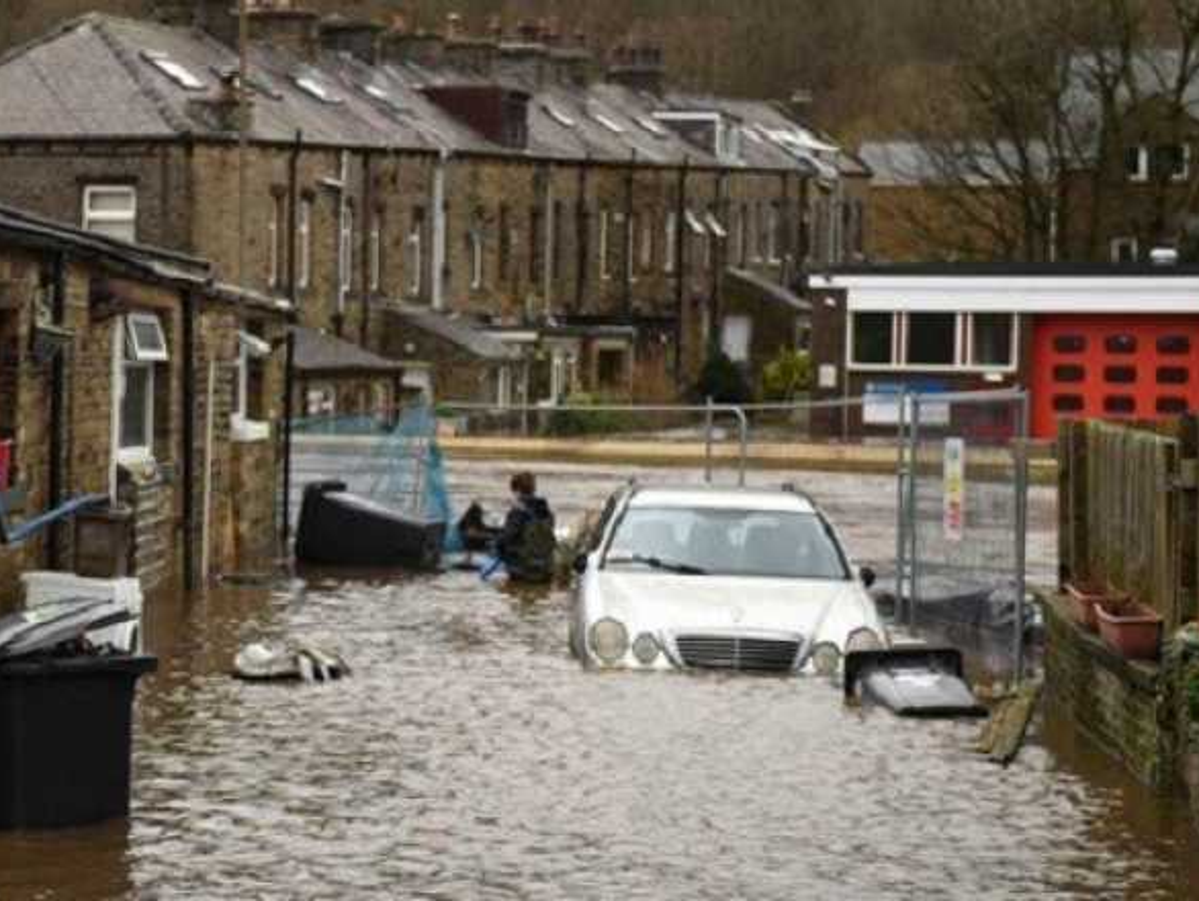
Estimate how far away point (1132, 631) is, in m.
16.469
